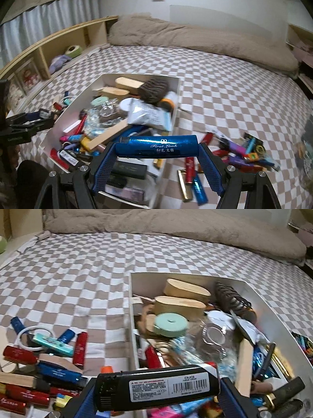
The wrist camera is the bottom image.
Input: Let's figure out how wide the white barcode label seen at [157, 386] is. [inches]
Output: approx. 0.5 inches
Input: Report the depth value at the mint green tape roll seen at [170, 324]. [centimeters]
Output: approx. 24.4 centimeters
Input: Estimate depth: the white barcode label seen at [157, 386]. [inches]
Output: approx. 3.9 inches
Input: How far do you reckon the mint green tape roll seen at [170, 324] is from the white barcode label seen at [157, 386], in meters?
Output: approx. 0.153 meters
